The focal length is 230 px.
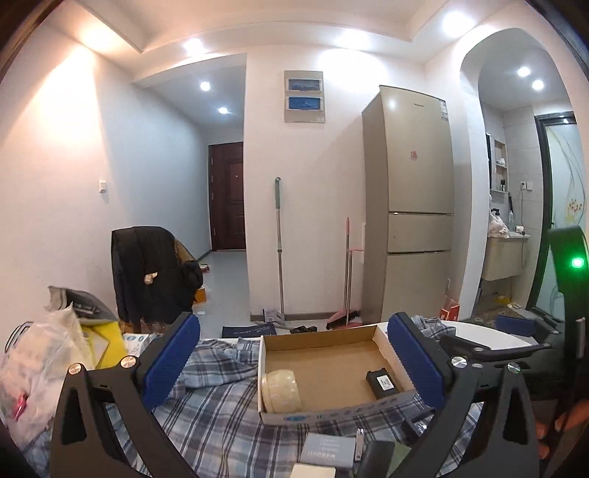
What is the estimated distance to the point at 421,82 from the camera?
147.1 centimetres

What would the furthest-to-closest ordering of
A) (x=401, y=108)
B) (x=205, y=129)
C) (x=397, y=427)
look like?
1. (x=205, y=129)
2. (x=401, y=108)
3. (x=397, y=427)

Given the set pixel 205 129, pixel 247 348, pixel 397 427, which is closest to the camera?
pixel 397 427

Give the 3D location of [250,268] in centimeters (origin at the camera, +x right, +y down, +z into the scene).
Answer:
(-35.2, 16.1, 180.1)

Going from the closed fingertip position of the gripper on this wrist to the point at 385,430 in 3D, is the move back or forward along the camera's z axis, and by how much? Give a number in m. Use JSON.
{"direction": "forward", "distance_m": 0.094}

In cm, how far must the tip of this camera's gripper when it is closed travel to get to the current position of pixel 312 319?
186.4

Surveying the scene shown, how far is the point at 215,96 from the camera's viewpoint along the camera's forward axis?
7.819ft

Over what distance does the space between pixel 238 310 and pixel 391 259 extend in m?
1.48

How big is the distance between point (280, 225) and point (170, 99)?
2416mm

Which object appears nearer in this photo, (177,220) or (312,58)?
(312,58)

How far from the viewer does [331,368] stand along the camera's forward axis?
370 millimetres

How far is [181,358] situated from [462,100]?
211.6 centimetres

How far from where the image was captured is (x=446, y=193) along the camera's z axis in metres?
1.21

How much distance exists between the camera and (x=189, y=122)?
9.975 ft

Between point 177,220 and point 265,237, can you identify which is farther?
point 177,220

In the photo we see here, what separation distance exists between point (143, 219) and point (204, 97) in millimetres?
1776

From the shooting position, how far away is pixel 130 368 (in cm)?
6.0

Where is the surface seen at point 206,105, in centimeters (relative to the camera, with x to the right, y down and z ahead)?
(-128.8, -208.6, 264.5)

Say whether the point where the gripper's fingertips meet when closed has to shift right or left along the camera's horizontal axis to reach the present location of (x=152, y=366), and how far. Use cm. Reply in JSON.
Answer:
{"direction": "left", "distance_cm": 5.5}

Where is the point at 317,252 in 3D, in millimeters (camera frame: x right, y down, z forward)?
(181, 35, 1778)

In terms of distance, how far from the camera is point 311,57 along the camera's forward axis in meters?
1.43

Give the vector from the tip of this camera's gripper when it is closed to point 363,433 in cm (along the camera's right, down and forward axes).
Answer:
(9.4, 21.6, 8.7)

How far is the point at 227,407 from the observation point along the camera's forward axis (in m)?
0.27

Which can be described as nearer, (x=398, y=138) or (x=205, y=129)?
(x=398, y=138)

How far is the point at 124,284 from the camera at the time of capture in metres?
1.16

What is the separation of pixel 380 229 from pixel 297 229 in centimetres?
64.1

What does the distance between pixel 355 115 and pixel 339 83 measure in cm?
32.6
